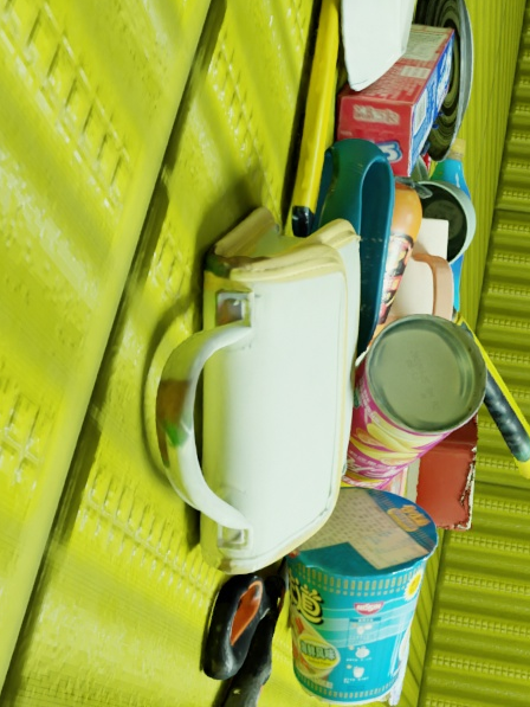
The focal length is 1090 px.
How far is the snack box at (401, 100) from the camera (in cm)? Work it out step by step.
Opposite edges: (453, 31), (393, 174)
True size ≈ 11.7 cm
Apparent size = √((453 − 393)² + (174 − 31)²) = 155 px
Depth = focal length × true size ÷ apparent size = 1090 × 11.7 ÷ 155 = 82.3 cm
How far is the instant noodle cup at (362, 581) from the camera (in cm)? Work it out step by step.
Opposite edges: (378, 489), (323, 700)
True size ≈ 13.8 cm
Apparent size = √((378 − 323)² + (700 − 489)²) = 218 px
Depth = focal length × true size ÷ apparent size = 1090 × 13.8 ÷ 218 = 69.0 cm
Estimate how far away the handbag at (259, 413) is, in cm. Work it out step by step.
Opposite edges: (266, 207), (236, 573)
True size ≈ 17.6 cm
Apparent size = √((266 − 236)² + (573 − 207)²) = 367 px
Depth = focal length × true size ÷ apparent size = 1090 × 17.6 ÷ 367 = 52.3 cm
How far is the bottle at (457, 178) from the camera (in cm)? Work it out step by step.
Opposite edges: (445, 156), (460, 310)
True size ≈ 17.8 cm
Apparent size = √((460 − 445)² + (310 − 156)²) = 155 px
Depth = focal length × true size ÷ apparent size = 1090 × 17.8 ÷ 155 = 125.2 cm
